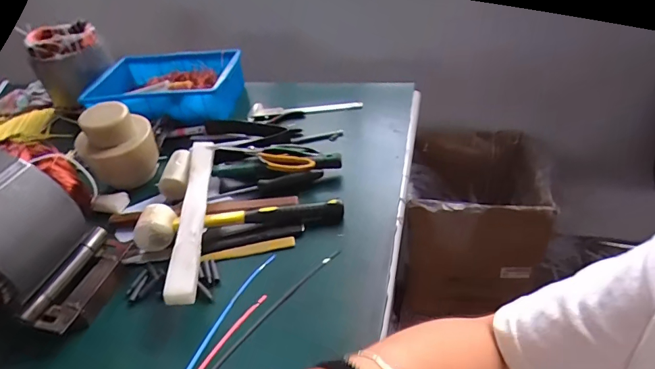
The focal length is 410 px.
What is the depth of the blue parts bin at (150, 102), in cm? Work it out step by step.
Endpoints: (78, 98), (244, 89)
Actual size ≈ 36.0 cm
Size in pixels = √((244 - 78)² + (98 - 89)²) = 166 px
Distance = focal length · actual size / size in pixels = 410 · 36.0 / 166 = 88.9 cm
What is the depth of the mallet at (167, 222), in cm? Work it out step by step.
Endpoints: (133, 234), (340, 200)
Actual size ≈ 29.4 cm
Size in pixels = √((340 - 133)² + (234 - 200)²) = 210 px
Distance = focal length · actual size / size in pixels = 410 · 29.4 / 210 = 57.4 cm
